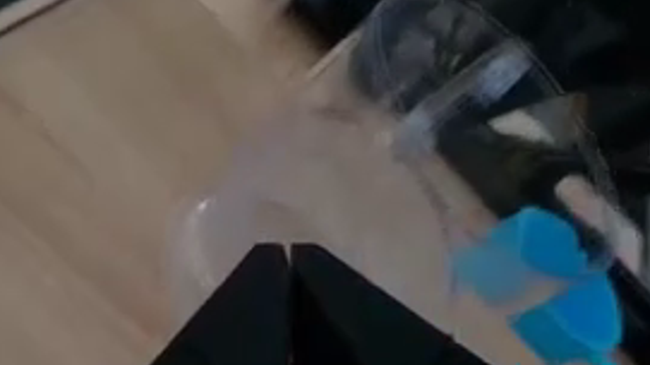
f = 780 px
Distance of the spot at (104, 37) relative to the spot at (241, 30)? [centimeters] about 32.7 centimeters
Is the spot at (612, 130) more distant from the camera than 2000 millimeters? no
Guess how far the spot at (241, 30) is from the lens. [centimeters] about 54.3 centimeters
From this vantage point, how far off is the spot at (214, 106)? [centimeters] about 23.9 centimeters
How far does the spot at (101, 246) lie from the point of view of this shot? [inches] about 7.3 inches
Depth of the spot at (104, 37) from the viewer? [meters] about 0.223 meters
